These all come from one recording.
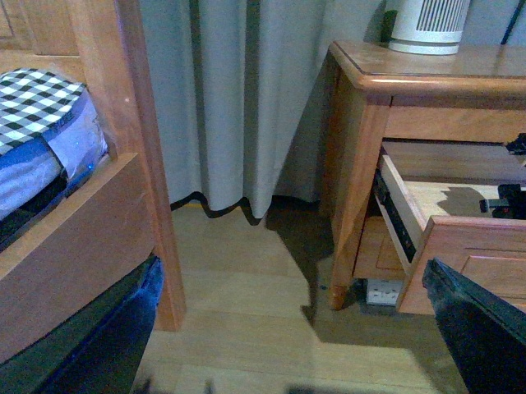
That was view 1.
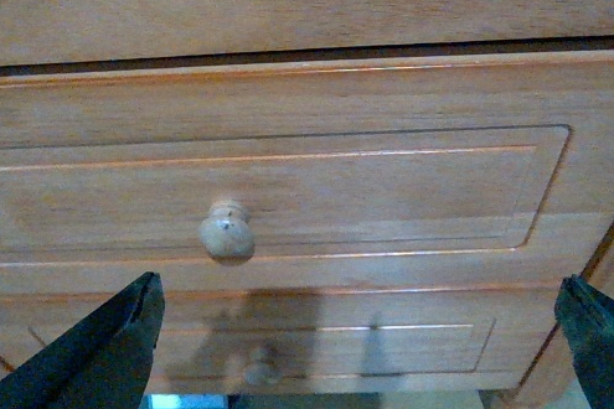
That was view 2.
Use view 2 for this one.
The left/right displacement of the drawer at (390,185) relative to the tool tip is 2.6 cm right.
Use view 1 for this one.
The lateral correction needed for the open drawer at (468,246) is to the right.
